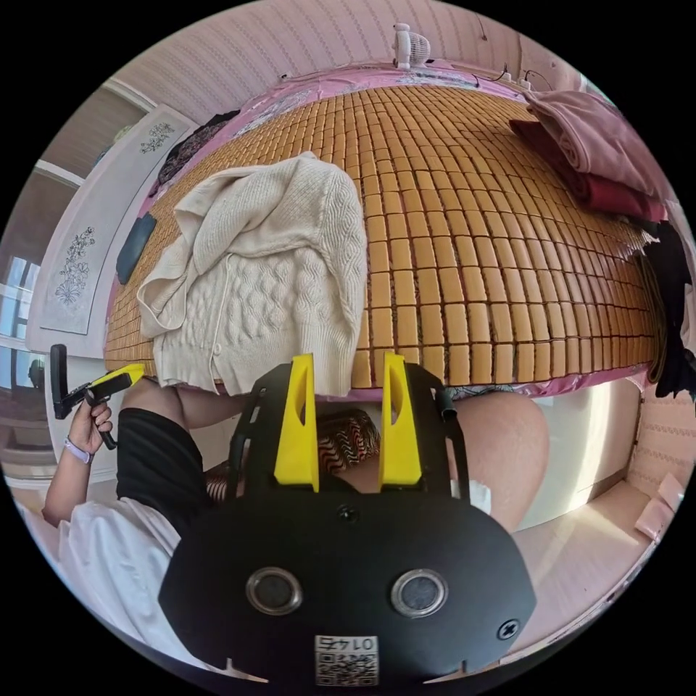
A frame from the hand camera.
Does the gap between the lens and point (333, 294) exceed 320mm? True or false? False.
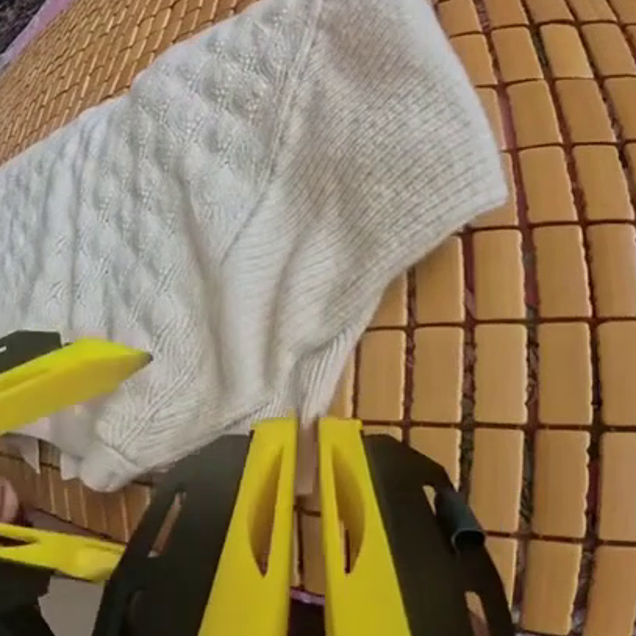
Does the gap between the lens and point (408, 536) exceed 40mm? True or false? True.
